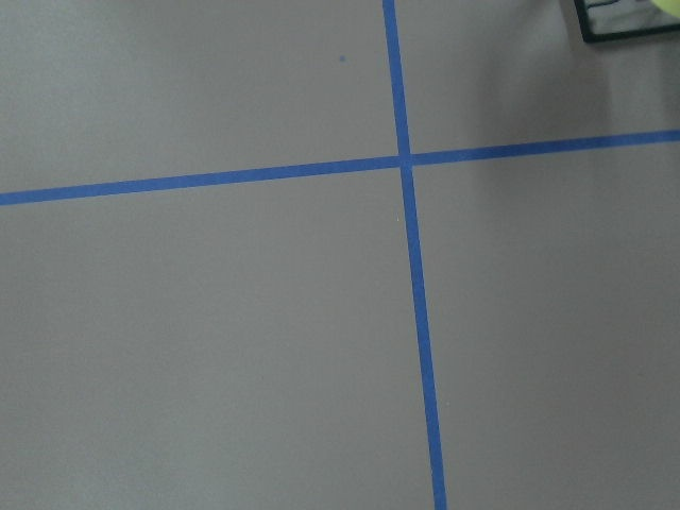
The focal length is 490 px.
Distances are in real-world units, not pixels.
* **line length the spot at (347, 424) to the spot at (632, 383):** 239 mm
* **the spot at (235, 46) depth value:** 420 mm
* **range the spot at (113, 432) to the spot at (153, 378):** 55 mm
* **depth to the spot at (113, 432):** 407 mm
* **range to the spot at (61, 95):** 419 mm
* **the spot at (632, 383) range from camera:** 409 mm
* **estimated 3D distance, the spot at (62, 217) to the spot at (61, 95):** 105 mm
